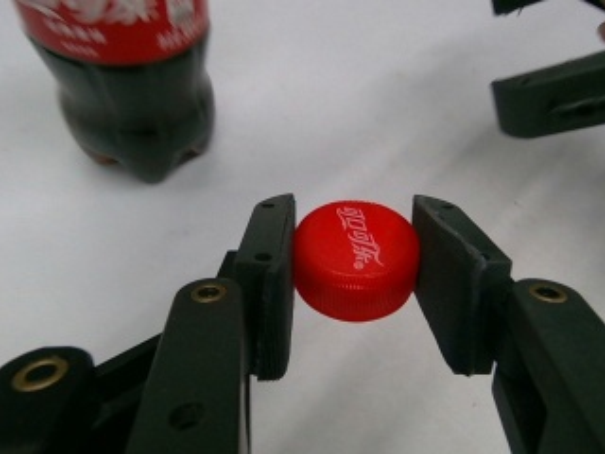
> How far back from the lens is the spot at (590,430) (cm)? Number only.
4.6
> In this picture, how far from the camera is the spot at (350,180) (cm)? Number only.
20.1
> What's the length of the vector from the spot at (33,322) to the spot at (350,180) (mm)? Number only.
141
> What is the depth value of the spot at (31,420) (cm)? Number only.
5.2
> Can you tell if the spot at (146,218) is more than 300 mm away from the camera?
No.
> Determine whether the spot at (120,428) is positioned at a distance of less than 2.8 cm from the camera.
No.
